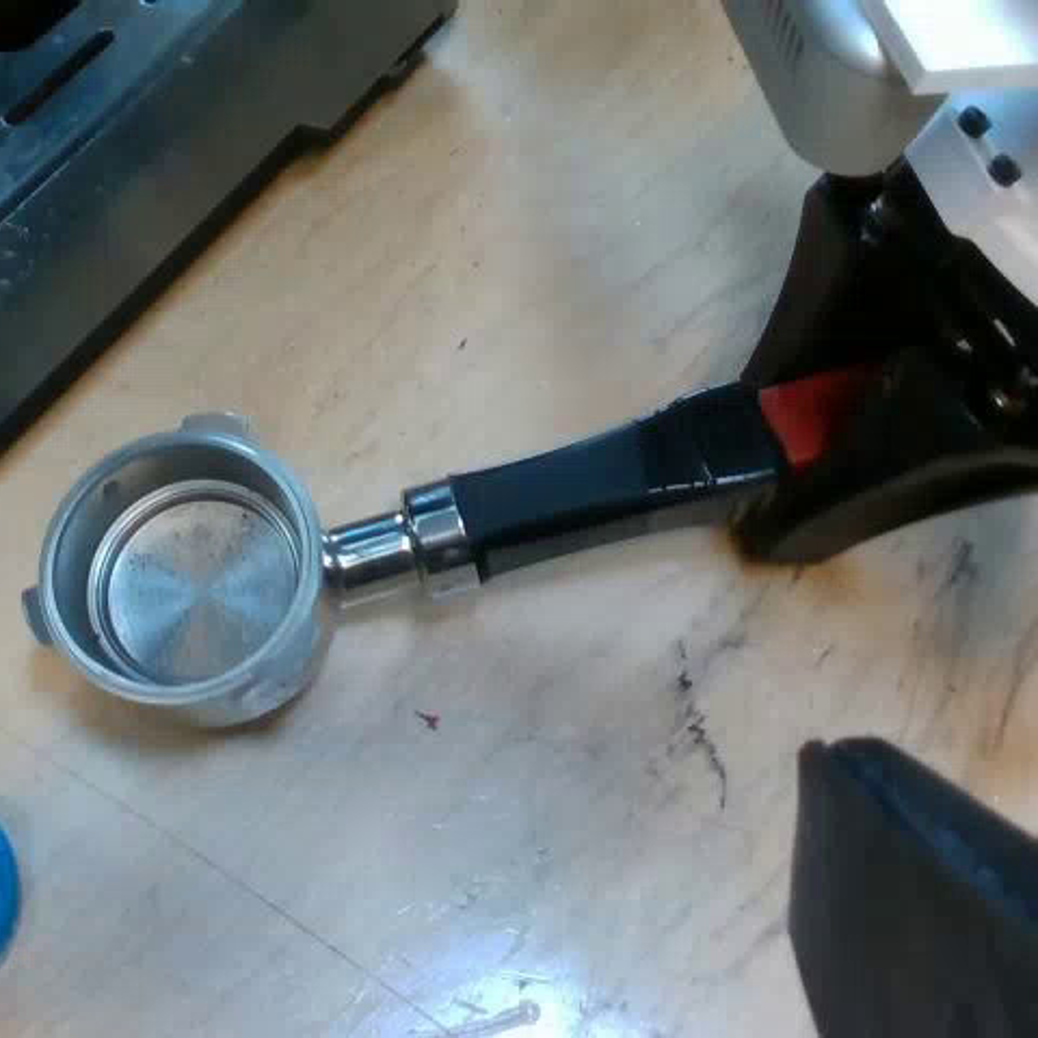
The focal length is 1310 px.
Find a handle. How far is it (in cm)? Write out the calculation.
Position in the image: (684, 466)
Edge pixels: (468, 540), (773, 435)
Span in the image = √((773 - 468)² + (540 - 435)²) = 323 px
Actual span ≈ 7.0 cm
Depth = focal length × actual span / span in the image = 1310 × 7.0 / 323 = 28.4 cm
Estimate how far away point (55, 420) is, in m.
0.330
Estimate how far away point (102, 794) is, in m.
0.287
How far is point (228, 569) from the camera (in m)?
0.287
